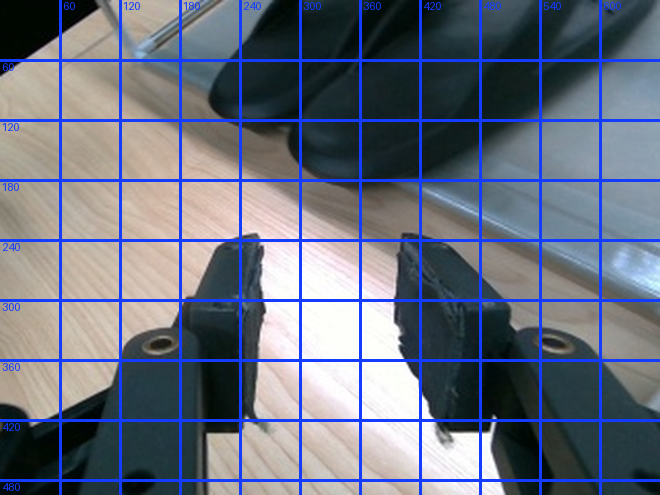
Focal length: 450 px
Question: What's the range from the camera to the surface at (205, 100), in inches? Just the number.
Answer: 14.1

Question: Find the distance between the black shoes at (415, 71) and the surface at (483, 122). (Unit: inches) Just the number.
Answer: 2.2

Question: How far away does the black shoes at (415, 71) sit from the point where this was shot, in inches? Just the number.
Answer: 10.8

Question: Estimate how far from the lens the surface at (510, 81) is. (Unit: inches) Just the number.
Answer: 9.7

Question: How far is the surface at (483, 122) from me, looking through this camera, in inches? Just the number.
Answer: 9.7

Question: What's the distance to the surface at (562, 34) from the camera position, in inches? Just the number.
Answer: 10.6

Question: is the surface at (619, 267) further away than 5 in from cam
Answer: yes

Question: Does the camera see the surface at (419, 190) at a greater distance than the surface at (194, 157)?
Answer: no

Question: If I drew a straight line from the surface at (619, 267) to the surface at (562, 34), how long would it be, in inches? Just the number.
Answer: 5.7

